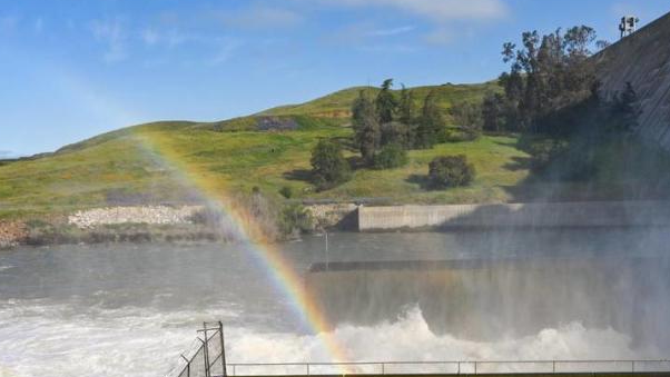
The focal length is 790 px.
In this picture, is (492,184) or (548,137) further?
(548,137)

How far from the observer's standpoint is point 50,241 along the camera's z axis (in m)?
56.0

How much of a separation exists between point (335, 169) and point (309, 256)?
25.2 m

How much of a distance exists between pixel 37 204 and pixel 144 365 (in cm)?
5059

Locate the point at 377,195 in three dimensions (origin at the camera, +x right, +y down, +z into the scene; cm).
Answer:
(357, 56, 6573)

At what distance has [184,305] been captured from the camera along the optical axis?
3140 centimetres

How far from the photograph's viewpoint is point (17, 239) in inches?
2194

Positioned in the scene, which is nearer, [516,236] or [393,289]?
[393,289]

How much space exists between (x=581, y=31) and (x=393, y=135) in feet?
69.9

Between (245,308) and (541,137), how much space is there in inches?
2163

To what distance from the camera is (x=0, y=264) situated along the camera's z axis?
46.2 meters

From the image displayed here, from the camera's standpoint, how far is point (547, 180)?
6272 cm

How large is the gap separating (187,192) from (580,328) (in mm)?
50594

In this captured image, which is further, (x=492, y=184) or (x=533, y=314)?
(x=492, y=184)

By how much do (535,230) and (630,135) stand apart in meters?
13.5

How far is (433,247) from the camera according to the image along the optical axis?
47.1 metres

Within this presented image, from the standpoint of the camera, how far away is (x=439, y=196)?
2427 inches

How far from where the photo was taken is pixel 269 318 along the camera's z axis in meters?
28.1

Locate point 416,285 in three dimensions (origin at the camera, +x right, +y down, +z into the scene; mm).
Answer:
(2441, 2889, 23562)

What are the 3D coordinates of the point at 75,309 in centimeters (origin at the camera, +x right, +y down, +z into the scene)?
(-1022, 477, 3113)

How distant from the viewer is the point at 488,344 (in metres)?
22.7

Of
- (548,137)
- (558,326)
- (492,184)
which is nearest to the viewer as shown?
(558,326)

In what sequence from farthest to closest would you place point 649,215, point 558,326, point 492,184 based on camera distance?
point 492,184
point 649,215
point 558,326
